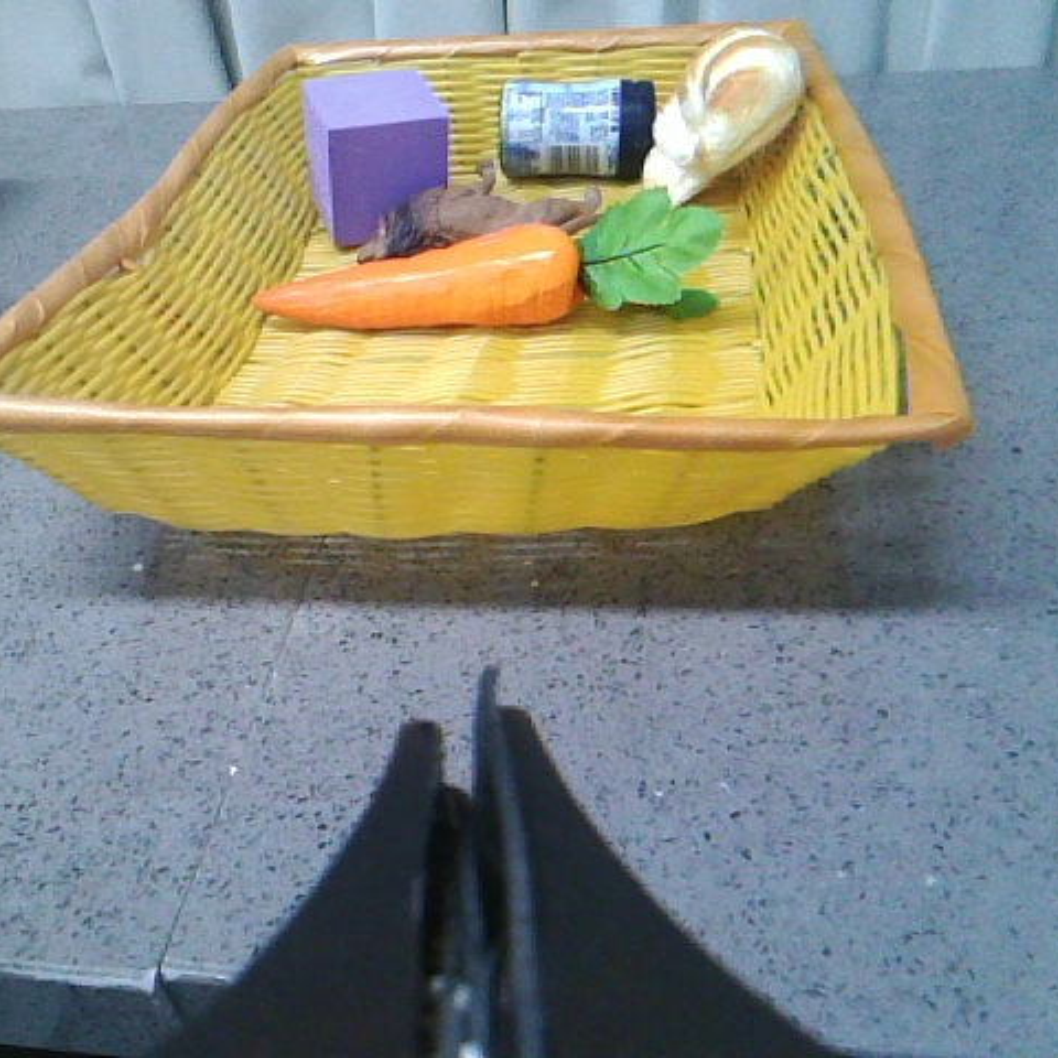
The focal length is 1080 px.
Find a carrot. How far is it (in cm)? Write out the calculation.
Position in the image: (510, 276)
Edge pixels: (298, 320), (581, 264)
Apparent span = √((581 − 298)² + (320 − 264)²) = 288 px
Actual span ≈ 12.3 cm
Depth = focal length × actual span / apparent span = 1080 × 12.3 / 288 = 46.1 cm
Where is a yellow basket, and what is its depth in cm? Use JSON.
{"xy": [133, 380], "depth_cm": 39.7}
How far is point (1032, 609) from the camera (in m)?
0.321
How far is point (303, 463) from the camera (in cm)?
30.4
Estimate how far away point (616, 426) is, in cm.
27.9
